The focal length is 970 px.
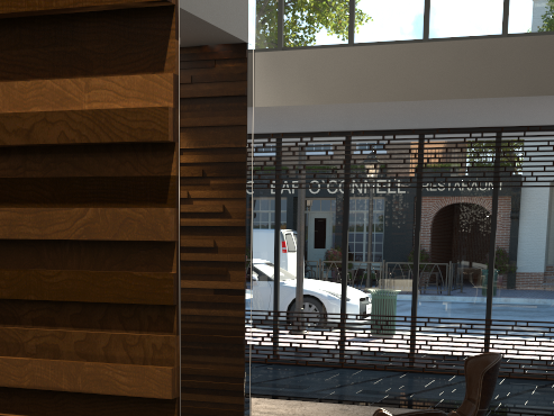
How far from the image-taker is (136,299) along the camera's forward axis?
146cm

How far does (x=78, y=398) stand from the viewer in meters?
1.50

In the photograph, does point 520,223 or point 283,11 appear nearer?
point 520,223

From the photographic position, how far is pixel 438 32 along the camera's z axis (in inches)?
457

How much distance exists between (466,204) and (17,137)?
33.5ft

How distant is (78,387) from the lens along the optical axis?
1.48 meters

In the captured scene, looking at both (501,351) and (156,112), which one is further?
(501,351)

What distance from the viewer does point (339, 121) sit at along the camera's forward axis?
10966 millimetres

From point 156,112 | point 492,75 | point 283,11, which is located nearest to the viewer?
point 156,112

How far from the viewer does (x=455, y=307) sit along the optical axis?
1139 centimetres

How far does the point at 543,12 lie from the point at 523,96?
2.60 meters

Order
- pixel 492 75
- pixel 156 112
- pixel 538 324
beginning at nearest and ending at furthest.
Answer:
pixel 156 112
pixel 492 75
pixel 538 324

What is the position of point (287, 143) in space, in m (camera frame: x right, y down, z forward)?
(0.12, -0.74, 12.16)

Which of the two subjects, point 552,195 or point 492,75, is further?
point 552,195

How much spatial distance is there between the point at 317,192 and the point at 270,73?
2539 millimetres

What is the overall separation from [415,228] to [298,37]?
2651 mm

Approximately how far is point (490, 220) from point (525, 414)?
3081 mm

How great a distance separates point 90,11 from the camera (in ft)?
4.96

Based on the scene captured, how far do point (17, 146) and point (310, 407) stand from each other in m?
7.61

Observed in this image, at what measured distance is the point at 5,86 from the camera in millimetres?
1549

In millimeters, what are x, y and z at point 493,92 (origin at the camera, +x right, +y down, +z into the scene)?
(1915, -976, 9060)

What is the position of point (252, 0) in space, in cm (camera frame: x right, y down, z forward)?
(-4, -34, 175)

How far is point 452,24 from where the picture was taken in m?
11.6
